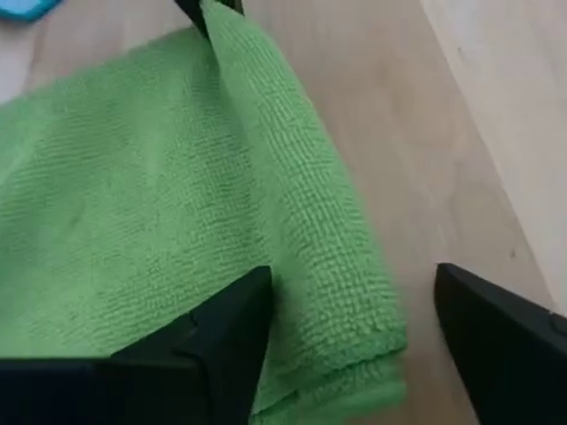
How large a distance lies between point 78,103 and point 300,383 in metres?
0.148

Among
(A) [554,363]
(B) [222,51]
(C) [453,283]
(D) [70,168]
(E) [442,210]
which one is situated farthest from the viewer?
(D) [70,168]

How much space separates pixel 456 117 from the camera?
0.129 metres

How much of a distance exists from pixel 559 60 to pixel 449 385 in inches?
4.62

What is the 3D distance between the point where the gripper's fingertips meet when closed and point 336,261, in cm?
1.3

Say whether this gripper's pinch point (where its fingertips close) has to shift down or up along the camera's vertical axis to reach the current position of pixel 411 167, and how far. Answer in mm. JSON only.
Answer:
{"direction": "up", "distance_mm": 34}

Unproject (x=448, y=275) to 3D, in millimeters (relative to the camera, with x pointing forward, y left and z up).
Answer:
(94, -42, -16)

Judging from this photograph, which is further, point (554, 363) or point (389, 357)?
point (389, 357)

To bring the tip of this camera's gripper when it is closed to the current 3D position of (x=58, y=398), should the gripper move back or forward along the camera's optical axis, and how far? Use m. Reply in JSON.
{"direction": "back", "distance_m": 0.070}

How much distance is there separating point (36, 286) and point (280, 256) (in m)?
0.094

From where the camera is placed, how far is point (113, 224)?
14.5 centimetres

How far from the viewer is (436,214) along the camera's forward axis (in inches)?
4.60

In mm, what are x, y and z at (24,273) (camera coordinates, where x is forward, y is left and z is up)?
(146, 94, -22)

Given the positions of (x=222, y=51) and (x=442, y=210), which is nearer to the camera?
(x=442, y=210)

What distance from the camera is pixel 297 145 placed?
0.376 ft

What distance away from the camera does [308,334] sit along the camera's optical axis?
95 millimetres

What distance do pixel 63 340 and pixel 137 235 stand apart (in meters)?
0.040

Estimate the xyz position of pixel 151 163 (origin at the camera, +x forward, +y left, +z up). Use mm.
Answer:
(152, 50, 19)

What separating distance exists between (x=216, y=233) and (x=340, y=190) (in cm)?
4.6

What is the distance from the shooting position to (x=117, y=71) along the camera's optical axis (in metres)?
0.176

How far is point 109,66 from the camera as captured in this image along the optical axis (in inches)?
6.98

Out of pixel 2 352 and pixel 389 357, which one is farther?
pixel 2 352

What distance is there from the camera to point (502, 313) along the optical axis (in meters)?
0.071

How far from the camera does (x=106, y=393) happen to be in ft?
0.124

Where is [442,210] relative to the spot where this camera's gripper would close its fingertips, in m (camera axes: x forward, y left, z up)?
(0.009, -0.030, 0.020)

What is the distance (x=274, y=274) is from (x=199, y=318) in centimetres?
3.9

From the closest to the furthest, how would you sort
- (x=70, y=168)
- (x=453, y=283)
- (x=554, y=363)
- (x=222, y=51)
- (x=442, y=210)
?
(x=554, y=363), (x=453, y=283), (x=442, y=210), (x=222, y=51), (x=70, y=168)
